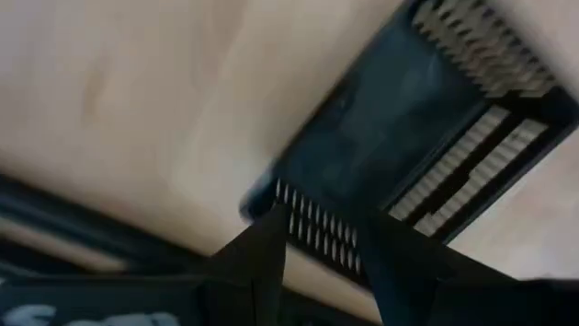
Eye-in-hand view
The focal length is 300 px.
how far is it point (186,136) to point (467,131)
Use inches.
8 inches.

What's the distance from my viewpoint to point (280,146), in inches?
8 inches.

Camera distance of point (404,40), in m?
0.18 meters.

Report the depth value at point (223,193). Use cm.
22 centimeters.

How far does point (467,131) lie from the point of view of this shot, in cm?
20 centimeters.

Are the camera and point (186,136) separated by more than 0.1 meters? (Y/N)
Y.

